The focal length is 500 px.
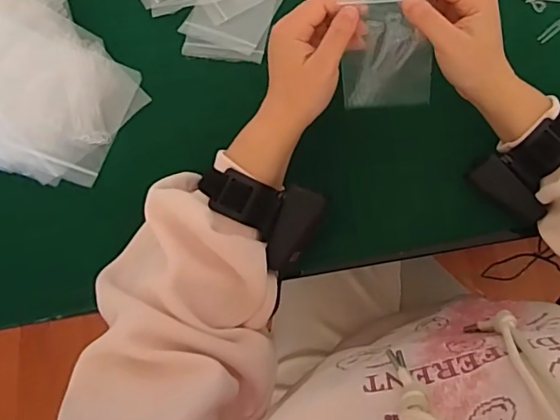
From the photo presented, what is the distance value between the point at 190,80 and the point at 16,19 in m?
0.156

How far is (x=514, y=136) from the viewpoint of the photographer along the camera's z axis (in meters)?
0.383

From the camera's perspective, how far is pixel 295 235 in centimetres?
41.2

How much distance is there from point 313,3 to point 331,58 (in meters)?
0.045

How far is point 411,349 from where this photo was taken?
36.7 centimetres

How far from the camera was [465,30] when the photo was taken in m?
0.360

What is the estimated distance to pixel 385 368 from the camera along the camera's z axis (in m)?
0.352

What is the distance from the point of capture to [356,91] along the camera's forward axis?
44.3 cm

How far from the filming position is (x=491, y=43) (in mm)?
363

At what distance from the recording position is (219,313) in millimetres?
401

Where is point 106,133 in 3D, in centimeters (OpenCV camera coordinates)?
(-15.6, -7.5, 50.4)

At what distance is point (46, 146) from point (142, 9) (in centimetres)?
16.5

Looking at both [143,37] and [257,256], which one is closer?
[257,256]

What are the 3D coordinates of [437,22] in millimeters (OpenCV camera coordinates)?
(124, -147, 361)

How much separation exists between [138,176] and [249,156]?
0.142 metres

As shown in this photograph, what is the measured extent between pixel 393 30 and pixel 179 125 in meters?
0.228

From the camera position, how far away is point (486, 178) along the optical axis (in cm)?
39.4

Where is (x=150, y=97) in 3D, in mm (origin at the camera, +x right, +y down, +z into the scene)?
(-120, -112, 510)

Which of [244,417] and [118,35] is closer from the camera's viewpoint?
[244,417]

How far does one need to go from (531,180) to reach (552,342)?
5.47 inches
